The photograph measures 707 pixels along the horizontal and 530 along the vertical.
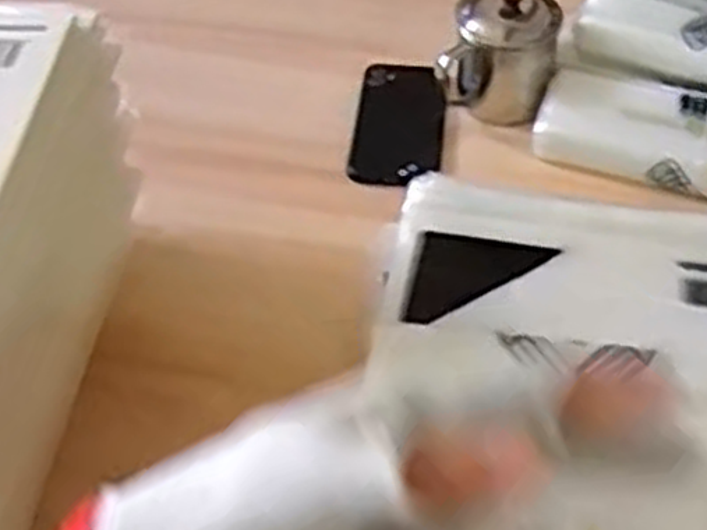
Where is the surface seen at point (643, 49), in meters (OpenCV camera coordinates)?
(0.240, -0.178, 0.835)

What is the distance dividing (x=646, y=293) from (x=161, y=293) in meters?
0.343

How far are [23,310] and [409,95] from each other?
1.419 ft

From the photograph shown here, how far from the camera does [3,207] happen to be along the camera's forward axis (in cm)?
55.1

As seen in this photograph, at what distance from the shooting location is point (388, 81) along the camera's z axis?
906mm

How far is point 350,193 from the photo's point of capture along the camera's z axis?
0.827 meters

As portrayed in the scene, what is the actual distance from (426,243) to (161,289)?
0.193 metres

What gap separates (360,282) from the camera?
2.514ft

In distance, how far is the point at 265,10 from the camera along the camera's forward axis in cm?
102.3

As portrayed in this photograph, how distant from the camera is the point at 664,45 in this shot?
32.55 inches

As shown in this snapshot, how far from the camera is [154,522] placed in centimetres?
30.4

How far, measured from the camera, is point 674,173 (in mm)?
808

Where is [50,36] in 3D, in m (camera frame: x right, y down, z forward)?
(-0.174, -0.134, 0.637)

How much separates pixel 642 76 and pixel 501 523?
23.81 inches

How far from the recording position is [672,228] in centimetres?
78.7

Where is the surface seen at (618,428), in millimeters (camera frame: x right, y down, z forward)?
(80, 49, 309)
